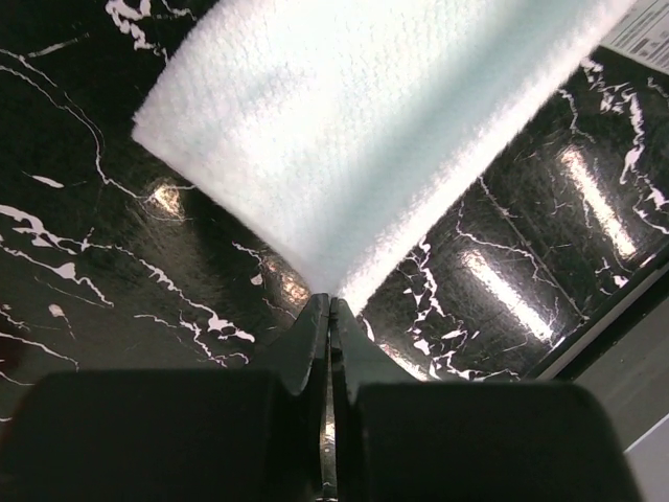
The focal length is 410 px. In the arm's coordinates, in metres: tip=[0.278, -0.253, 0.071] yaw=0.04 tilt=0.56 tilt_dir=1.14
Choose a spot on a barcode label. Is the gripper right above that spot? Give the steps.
Barcode label: pixel (640, 37)
Spot straight below the gripper: (309, 269)
Offset right in the image ~ 0.162 m
Offset up in the image ~ 0.100 m
Image right, in the arm's axes = (cos(yaw), sin(yaw)) = (cos(0.04), sin(0.04)) = (0.999, 0.040)
Image up, in the arm's axes = (-sin(yaw), cos(yaw)) = (-0.040, 0.999)
Move = offset right * image right + offset up * image up = 0.162 * (0.999, 0.040) + 0.100 * (-0.040, 0.999) = (0.158, 0.106) m
New position = tip + move = (0.278, -0.253) + (0.158, 0.106) = (0.436, -0.147) m
Distance to move = sqrt(0.158**2 + 0.106**2) = 0.190 m
Lined up (within 0.02 m)? 0.190 >= 0.02, so no
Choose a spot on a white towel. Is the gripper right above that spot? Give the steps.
White towel: pixel (336, 122)
Spot straight below the gripper: (309, 269)
Offset right in the image ~ 0.013 m
Offset up in the image ~ 0.062 m
Image right, in the arm's axes = (cos(yaw), sin(yaw)) = (cos(0.04), sin(0.04)) = (0.999, 0.040)
Image up, in the arm's axes = (-sin(yaw), cos(yaw)) = (-0.040, 0.999)
Move = offset right * image right + offset up * image up = 0.013 * (0.999, 0.040) + 0.062 * (-0.040, 0.999) = (0.011, 0.062) m
New position = tip + move = (0.278, -0.253) + (0.011, 0.062) = (0.289, -0.191) m
Distance to move = sqrt(0.011**2 + 0.062**2) = 0.063 m
Lined up (within 0.02 m)? 0.063 >= 0.02, so no
